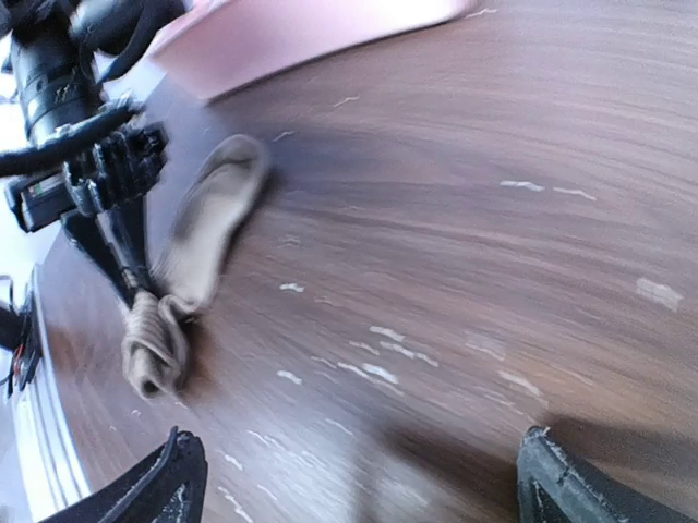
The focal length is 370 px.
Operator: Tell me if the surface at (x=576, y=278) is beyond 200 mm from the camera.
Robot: No.
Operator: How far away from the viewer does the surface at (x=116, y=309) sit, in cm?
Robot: 26.4 cm.
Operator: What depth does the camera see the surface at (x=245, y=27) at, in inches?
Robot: 9.5 in.
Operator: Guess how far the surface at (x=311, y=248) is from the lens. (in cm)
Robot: 17.9 cm.
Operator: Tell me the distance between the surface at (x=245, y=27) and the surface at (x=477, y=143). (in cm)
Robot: 20.8 cm.
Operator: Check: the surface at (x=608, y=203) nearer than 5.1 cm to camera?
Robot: No.
